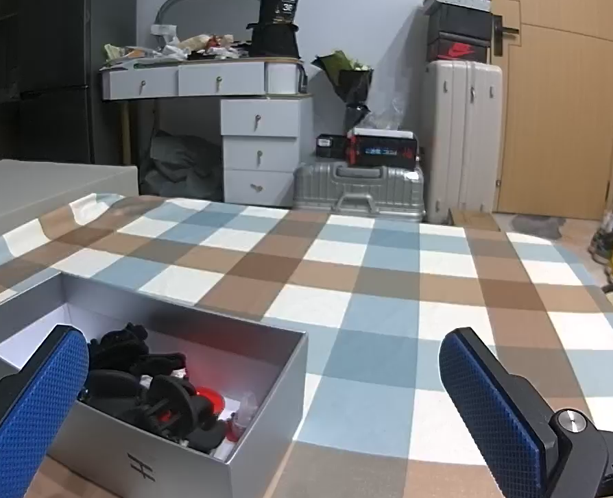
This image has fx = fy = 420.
Which of point <230, 60> or point <522, 301> is the shorter distance from the camera?
[A] point <522, 301>
[B] point <230, 60>
[A]
Camera distance of point <108, 18>?
[A] 251.4 cm
[B] 173.6 cm
[C] 364.1 cm
[B]
Work out which of point <185, 25> and point <103, 192> is closer to the camera.
[A] point <103, 192>
[B] point <185, 25>
[A]
Give the depth of point <342, 442> relative to the camera.
[A] 22.0 cm
[B] 13.0 cm
[A]
